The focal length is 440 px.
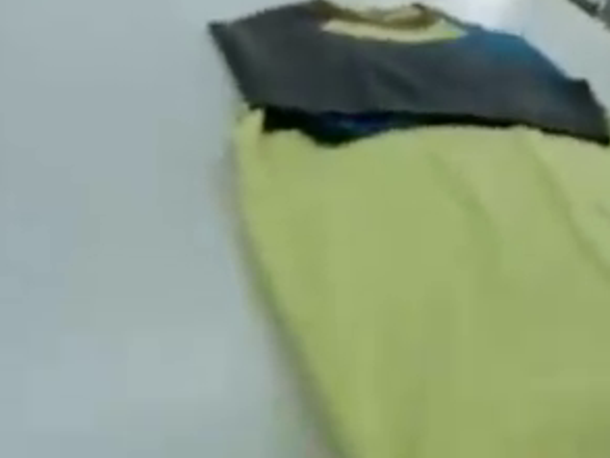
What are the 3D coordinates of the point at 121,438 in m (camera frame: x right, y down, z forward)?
(-0.068, 0.069, 0.135)

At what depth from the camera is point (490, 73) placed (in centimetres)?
33.6

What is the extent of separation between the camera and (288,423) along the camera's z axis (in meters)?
0.144

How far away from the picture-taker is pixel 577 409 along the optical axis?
0.137m

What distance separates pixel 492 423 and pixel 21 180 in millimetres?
263

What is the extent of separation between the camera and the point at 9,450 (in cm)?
12.5

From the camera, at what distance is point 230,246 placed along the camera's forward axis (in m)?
0.193

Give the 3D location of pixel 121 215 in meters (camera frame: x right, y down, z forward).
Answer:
(-0.088, -0.010, 0.201)

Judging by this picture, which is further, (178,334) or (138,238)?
(138,238)

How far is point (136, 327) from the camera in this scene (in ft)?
0.537

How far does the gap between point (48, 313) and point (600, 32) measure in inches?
33.05

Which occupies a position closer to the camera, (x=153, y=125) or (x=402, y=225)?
(x=402, y=225)

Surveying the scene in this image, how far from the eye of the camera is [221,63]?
0.300 m

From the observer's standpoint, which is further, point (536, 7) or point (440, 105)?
point (536, 7)

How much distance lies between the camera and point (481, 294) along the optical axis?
0.177m

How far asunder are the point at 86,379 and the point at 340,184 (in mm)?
145

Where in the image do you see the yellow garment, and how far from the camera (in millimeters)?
(486, 300), 175 millimeters

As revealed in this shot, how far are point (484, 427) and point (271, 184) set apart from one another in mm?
144
